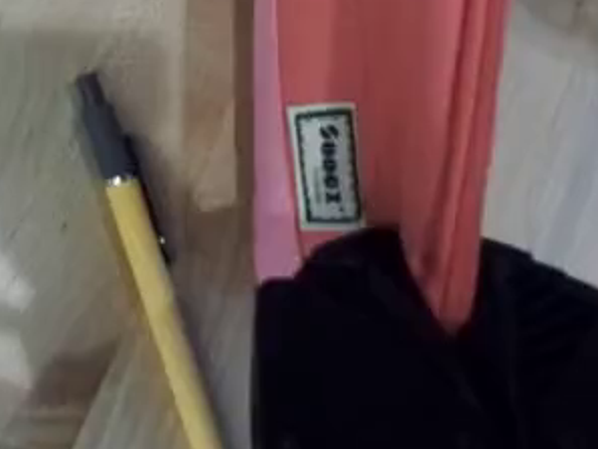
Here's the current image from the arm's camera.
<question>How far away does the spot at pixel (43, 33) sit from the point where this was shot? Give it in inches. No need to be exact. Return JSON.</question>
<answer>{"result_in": 8}</answer>
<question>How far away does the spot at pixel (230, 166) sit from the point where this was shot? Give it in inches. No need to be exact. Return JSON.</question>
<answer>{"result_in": 10}</answer>
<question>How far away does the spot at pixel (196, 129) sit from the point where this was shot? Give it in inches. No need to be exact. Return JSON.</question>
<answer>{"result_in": 9}</answer>
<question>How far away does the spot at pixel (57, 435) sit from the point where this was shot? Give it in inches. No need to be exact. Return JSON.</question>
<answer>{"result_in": 9}</answer>
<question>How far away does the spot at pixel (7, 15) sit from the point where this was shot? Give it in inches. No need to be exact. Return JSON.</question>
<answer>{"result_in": 8}</answer>
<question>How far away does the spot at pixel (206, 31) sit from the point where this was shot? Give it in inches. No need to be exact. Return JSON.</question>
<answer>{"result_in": 9}</answer>
